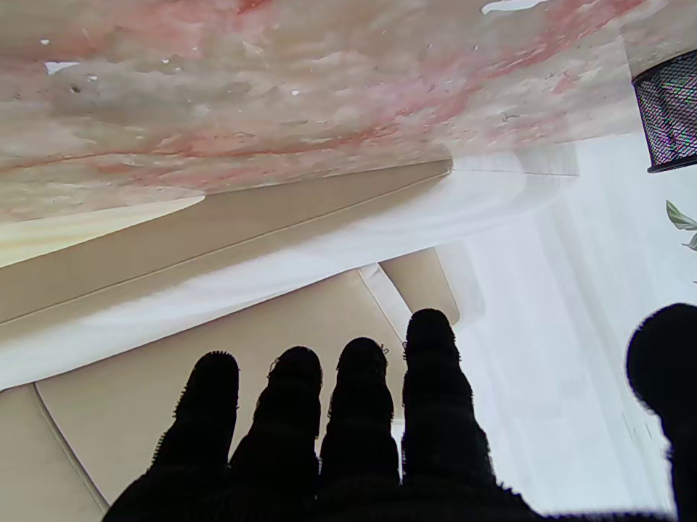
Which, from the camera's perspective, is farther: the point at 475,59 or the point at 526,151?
the point at 526,151

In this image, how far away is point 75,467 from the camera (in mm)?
414

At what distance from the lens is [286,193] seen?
538 mm

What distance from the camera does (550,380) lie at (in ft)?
2.007

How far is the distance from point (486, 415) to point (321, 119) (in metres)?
0.466

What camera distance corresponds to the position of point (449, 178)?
622mm

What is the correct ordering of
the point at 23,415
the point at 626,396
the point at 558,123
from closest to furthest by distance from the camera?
1. the point at 23,415
2. the point at 558,123
3. the point at 626,396

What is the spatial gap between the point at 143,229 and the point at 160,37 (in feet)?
1.129

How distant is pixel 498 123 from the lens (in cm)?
46.5

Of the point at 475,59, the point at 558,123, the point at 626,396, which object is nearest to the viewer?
the point at 475,59

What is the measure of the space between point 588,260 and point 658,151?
1.138ft

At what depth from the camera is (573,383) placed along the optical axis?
624mm

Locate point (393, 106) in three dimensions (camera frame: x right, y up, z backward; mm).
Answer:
(38, 132, -336)

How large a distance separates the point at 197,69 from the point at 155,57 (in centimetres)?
2.4

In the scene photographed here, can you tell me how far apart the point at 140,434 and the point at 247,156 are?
322 mm

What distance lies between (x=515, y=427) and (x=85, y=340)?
57.3 centimetres

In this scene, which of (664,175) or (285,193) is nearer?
(285,193)

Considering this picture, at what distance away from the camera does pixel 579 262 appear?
2.254ft

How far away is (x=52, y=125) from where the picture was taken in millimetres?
249

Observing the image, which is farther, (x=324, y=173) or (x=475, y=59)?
(x=324, y=173)

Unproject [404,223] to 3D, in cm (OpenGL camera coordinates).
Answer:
(8.2, 5.5, -57.8)

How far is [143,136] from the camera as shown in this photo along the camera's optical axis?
0.293 m

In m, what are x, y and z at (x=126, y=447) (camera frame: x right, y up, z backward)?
(-0.238, -0.201, -0.430)
